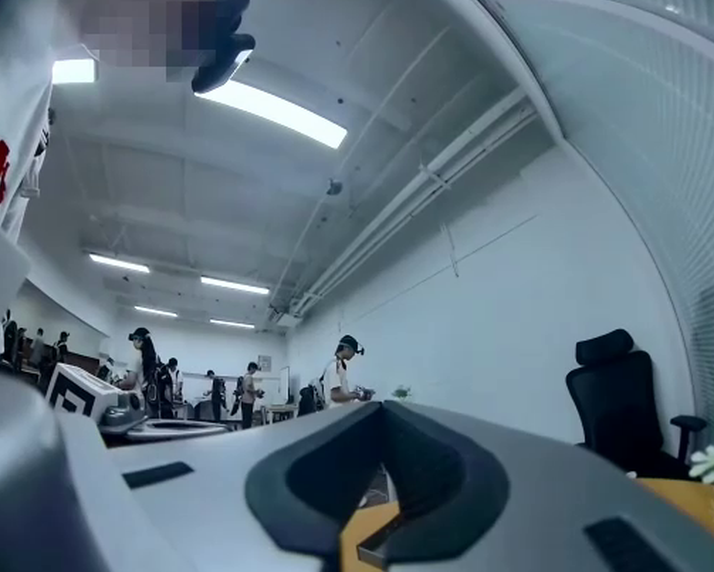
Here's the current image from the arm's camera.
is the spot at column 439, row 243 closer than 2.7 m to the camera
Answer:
yes
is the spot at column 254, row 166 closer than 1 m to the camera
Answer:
no
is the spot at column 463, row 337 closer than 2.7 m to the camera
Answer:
yes
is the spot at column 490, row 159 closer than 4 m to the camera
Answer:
yes
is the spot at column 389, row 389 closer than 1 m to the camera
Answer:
no
